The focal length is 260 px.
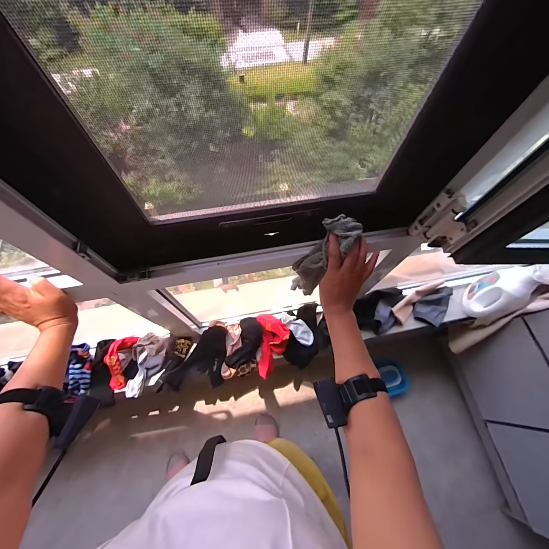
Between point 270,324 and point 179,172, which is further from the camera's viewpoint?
point 270,324

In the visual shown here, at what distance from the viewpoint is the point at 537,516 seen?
3.302ft

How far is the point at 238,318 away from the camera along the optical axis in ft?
3.209

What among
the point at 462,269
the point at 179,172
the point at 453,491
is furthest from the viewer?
the point at 453,491

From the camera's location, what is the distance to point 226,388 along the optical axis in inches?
50.99

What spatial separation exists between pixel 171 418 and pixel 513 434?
1499 millimetres

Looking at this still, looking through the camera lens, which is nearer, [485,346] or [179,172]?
[179,172]

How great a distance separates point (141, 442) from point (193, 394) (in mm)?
303

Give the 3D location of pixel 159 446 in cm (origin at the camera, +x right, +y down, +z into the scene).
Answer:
(-54.4, 81.1, 121.7)

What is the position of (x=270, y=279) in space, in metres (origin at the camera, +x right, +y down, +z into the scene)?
(-0.015, 0.021, 1.065)

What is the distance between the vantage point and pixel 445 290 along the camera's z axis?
39.59 inches

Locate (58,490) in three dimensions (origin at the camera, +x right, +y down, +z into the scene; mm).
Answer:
(-889, 891, 1062)

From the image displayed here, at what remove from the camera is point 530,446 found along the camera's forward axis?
0.995m

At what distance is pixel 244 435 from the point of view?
1.231 meters

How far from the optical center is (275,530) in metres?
0.272

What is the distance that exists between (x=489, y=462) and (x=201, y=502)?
4.835ft

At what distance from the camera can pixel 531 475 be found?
100.7 cm

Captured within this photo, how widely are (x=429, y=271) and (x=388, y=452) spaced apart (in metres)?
0.873

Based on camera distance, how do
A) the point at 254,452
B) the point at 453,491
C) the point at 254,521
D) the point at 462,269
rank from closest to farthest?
the point at 254,521 → the point at 254,452 → the point at 462,269 → the point at 453,491

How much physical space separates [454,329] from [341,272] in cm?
97.4

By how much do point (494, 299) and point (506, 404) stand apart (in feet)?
1.680

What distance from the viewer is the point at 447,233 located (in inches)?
18.41

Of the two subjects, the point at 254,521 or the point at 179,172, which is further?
the point at 179,172
